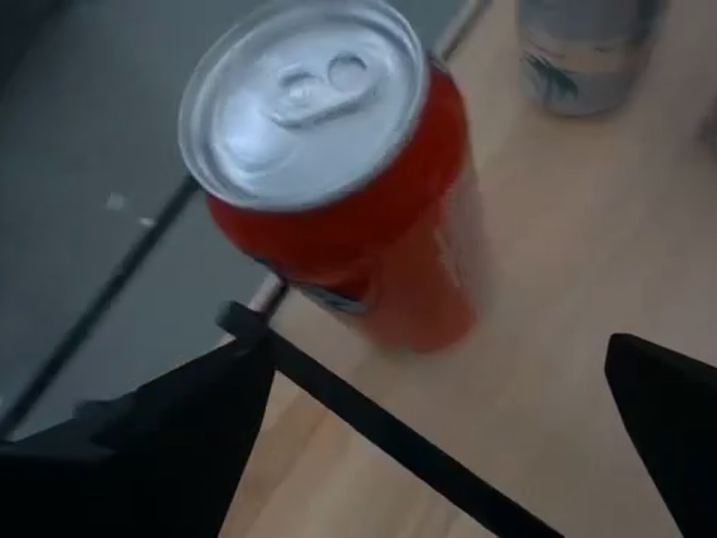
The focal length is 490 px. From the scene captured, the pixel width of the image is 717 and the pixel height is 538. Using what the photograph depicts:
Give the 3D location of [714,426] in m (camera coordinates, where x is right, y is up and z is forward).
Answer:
(0.056, -0.025, 0.071)

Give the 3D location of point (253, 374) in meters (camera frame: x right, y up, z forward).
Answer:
(-0.020, -0.020, 0.095)

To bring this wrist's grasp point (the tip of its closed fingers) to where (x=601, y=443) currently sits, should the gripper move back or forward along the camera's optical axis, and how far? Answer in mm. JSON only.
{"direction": "forward", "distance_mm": 59}

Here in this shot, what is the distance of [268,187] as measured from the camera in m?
0.096

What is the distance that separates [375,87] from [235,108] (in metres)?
0.031

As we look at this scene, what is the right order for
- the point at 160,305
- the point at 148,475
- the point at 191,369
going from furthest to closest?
the point at 160,305
the point at 191,369
the point at 148,475

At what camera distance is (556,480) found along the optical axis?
16.8cm

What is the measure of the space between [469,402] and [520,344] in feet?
0.101

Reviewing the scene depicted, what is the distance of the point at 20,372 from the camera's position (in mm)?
1544

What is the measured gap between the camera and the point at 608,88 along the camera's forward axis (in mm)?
186

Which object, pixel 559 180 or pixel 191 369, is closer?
pixel 191 369

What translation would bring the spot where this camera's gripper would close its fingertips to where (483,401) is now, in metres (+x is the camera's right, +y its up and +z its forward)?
(0.029, -0.032, 0.078)

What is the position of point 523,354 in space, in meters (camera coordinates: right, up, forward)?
(0.065, -0.034, 0.186)

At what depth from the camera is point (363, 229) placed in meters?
0.101

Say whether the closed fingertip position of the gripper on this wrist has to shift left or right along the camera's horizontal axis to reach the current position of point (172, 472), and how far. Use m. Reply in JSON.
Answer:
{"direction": "left", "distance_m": 0.046}

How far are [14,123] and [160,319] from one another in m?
1.132

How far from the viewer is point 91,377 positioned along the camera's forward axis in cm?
145.9

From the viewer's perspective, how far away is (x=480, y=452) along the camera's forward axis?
17.9 cm

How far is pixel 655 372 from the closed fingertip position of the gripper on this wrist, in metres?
0.042

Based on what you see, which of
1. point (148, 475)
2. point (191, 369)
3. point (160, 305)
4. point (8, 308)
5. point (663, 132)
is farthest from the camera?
point (8, 308)

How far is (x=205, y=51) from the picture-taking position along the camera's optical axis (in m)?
1.778

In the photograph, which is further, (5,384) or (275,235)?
(5,384)

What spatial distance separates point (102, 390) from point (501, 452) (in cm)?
150.5

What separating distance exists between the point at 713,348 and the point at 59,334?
5.711 ft

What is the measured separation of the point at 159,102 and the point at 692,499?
6.389 feet

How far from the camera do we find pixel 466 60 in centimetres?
23.9

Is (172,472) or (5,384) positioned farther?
(5,384)
